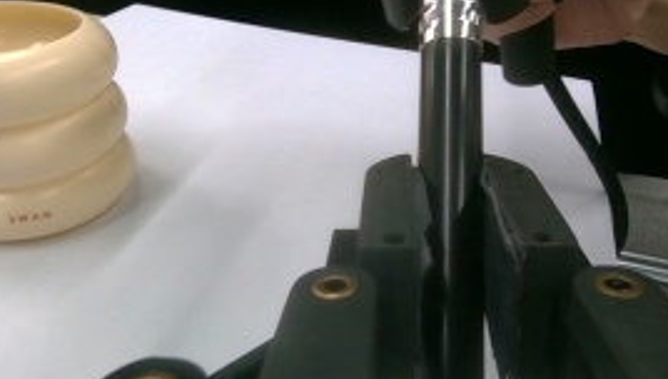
farther object (the surface at (285, 81) | the surface at (108, 123)) ... The surface at (285, 81).
farther one between the surface at (340, 305) and the surface at (88, 322) ... The surface at (88, 322).
range the surface at (467, 81) to the makeup brush at pixel (447, 243) ... 0.028 m.
depth reading for the makeup brush at pixel (447, 243) ... 0.089 m.
the surface at (48, 135) range from camera ... 0.268 m.
point-to-point distance the surface at (285, 81)–the surface at (108, 123) ... 0.200 m.
the surface at (467, 81) or the surface at (519, 305) in front ... The surface at (519, 305).
